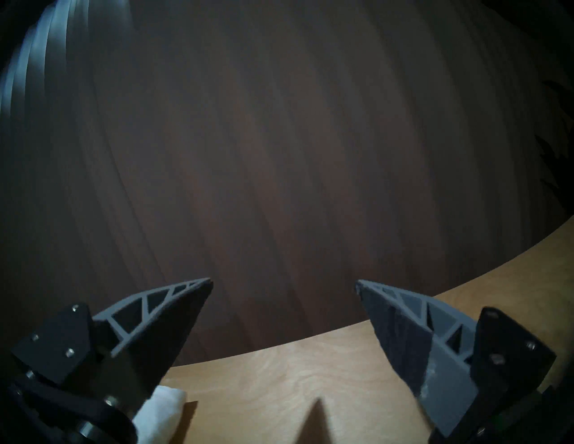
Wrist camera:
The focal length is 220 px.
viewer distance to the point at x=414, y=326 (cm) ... 6.5
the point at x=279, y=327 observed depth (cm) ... 82.9
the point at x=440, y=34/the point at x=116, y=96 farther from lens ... point at x=116, y=96
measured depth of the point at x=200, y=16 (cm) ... 61.4
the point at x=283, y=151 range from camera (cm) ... 67.8
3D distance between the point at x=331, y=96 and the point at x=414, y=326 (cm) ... 71.5
